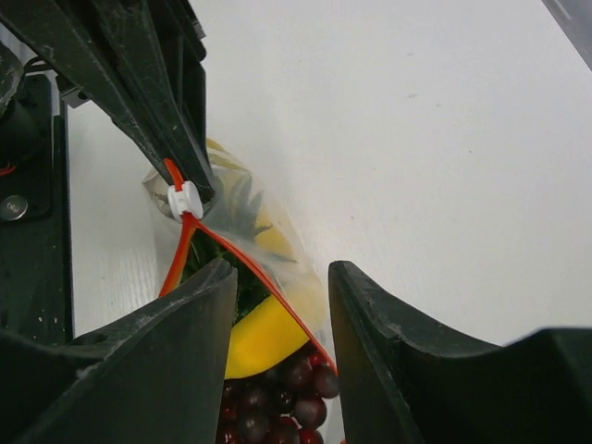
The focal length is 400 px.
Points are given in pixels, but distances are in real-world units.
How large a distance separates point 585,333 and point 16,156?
1.723 ft

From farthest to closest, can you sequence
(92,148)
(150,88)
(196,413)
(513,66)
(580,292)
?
1. (513,66)
2. (92,148)
3. (580,292)
4. (150,88)
5. (196,413)

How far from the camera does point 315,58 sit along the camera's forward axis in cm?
53.8

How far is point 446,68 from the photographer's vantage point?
543 mm

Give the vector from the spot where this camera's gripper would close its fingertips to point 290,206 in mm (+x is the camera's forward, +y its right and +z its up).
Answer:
(298, 0, 35)

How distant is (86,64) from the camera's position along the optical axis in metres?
0.145

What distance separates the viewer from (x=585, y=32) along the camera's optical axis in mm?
585

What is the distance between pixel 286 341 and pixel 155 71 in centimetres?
15.4

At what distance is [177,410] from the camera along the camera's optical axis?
0.077 m

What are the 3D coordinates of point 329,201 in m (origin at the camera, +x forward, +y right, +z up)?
(0.453, 0.038, 0.023)

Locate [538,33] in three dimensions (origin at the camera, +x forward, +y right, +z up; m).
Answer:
(0.580, 0.353, 0.274)

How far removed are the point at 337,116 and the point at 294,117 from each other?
0.054 metres

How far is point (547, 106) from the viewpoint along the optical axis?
52.6 cm

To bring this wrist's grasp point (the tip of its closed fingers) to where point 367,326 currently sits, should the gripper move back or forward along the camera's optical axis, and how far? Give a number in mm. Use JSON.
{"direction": "back", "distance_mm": 63}

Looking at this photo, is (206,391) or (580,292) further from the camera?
(580,292)

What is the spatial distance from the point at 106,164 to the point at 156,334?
1.431 ft

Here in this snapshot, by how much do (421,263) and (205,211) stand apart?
12.33 inches

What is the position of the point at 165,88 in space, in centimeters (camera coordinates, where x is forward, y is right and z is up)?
(15.3, -5.1, 5.2)

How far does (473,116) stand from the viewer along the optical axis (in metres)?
0.513

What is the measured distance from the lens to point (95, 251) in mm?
415

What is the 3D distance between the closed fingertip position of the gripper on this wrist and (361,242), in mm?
296

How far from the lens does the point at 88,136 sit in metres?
0.471

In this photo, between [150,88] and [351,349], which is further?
[150,88]

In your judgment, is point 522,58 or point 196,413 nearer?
point 196,413

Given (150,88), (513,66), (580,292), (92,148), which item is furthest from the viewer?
(513,66)

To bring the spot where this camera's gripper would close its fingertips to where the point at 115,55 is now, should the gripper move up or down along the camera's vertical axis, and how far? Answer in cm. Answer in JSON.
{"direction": "up", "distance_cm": 8.0}
